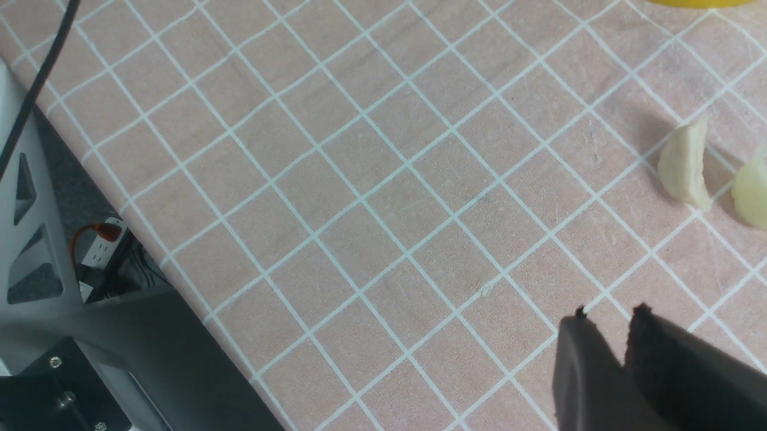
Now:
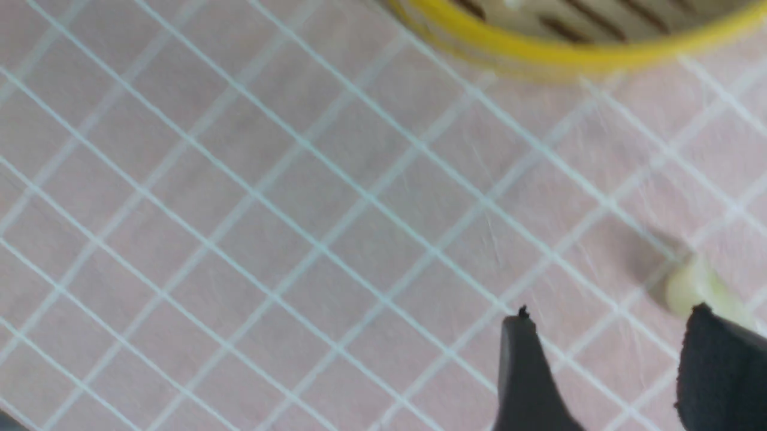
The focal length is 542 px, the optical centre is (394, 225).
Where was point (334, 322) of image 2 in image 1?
[453, 191]
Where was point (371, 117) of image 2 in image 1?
[505, 44]
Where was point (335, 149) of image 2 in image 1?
[475, 62]
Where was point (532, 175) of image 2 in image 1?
[625, 97]
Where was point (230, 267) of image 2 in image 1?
[375, 138]
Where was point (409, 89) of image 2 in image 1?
[536, 30]
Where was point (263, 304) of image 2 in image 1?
[396, 170]
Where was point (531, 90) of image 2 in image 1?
[626, 40]
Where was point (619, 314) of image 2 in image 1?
[695, 209]
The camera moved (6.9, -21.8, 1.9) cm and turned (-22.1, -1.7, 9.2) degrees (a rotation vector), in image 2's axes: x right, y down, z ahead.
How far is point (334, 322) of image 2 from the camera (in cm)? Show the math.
Match in image 1: (453, 191)
Lens distortion: small
Without the rotation = (453, 191) rotated by (22.1, 1.7, -9.2) degrees = (452, -47)
Parallax in y = -47 - 322 = -369 px
Pixels from centre = -47 - 225 = -272 px
Depth = (focal length * move down - pixels from centre * move ahead) / parallax = (542 * (-21.8) - (-272) * 1.9) / (-369) = (-11815.6 - (-516.8)) / (-369) = -11298.8 / (-369) = 30.6 cm
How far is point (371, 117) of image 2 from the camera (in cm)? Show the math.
Match in image 1: (505, 44)
Lens distortion: small
Without the rotation = (505, 44) rotated by (22.1, 1.7, -9.2) degrees = (494, -264)
Parallax in y = -264 - 117 = -381 px
Pixels from centre = -264 - 225 = -489 px
Depth = (focal length * move down - pixels from centre * move ahead) / parallax = (542 * (-21.8) - (-489) * 1.9) / (-381) = (-11815.6 - (-929.1)) / (-381) = -10886.5 / (-381) = 28.6 cm
